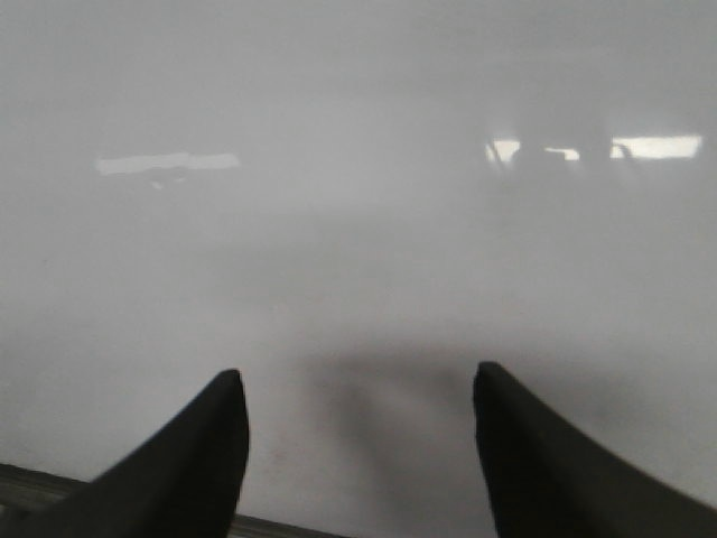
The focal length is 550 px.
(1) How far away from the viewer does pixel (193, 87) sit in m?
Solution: About 0.184 meters
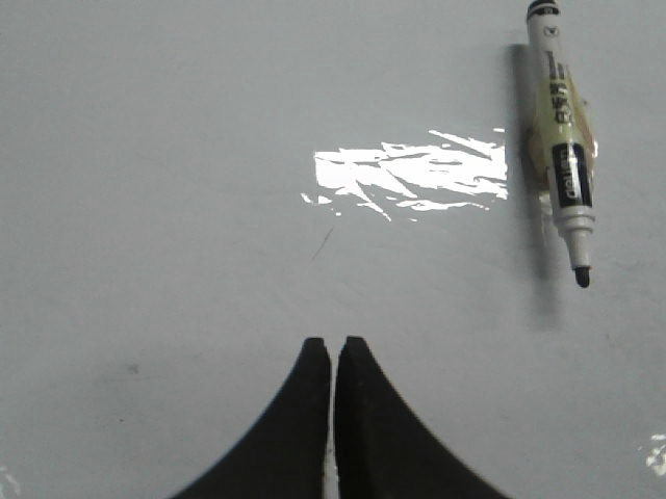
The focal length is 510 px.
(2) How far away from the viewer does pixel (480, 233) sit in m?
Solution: About 0.225 meters
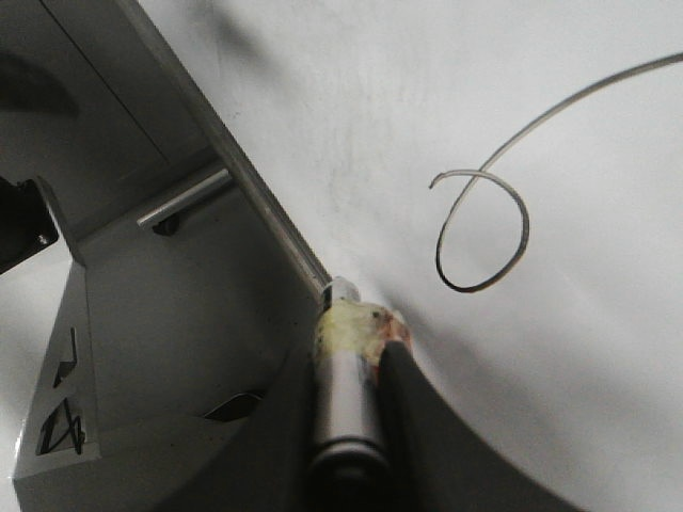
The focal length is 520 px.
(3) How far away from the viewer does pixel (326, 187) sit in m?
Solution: About 0.300 meters
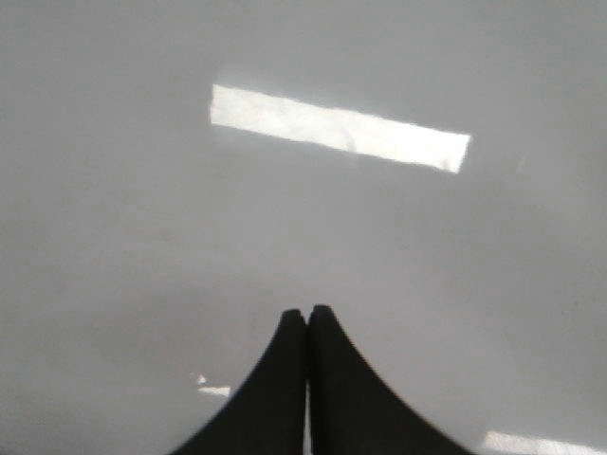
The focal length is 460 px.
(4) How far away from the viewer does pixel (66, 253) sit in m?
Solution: About 0.191 meters
